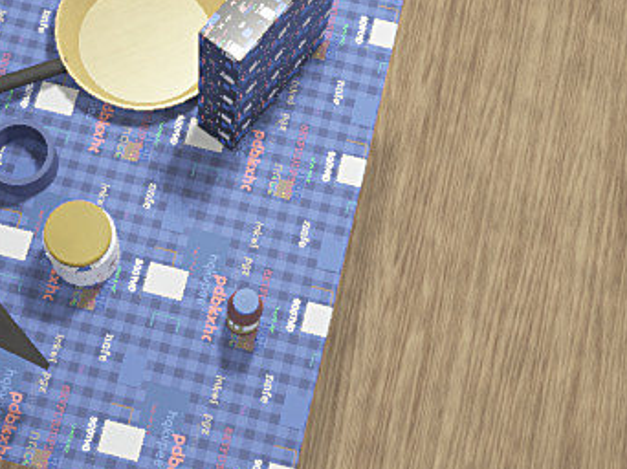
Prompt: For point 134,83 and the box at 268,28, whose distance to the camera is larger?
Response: Point 134,83 is more distant.

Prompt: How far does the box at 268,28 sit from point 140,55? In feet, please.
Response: Around 1.1 feet, point to point.

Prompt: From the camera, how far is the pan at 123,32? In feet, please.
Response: That's 4.6 feet.

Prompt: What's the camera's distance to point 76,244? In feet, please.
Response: 4.0 feet or so.

